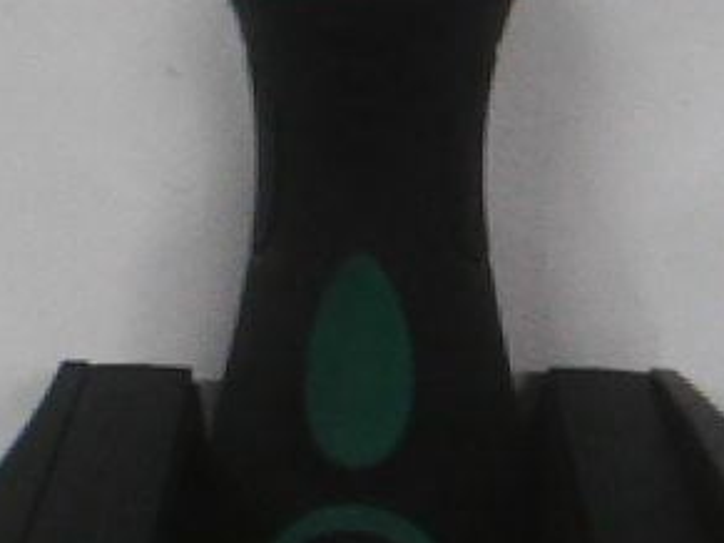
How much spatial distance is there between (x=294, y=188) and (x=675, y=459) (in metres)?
0.037

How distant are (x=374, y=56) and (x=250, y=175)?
2.7cm

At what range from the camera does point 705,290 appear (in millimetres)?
121

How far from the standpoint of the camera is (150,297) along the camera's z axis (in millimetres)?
123

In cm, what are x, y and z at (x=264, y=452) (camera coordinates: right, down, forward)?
(-0.8, 1.4, 10.1)

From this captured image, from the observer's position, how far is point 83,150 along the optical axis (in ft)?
0.394

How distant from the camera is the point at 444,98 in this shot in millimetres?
99

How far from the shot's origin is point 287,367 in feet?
0.330

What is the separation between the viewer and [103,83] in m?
0.119

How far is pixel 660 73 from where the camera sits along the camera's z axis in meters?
0.117

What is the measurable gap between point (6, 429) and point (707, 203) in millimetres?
73

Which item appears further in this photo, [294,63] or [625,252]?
[625,252]

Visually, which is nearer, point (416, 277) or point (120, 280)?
point (416, 277)

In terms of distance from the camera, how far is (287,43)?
3.85 inches

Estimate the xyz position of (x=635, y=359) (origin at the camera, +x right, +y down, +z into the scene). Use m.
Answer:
(0.027, 0.009, 0.123)

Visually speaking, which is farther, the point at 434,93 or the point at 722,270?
the point at 722,270

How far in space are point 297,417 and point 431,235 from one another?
0.018 metres

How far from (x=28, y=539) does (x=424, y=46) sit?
46 millimetres

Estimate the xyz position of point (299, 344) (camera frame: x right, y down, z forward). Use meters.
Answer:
(-0.005, 0.006, 0.101)

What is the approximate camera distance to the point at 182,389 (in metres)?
0.101
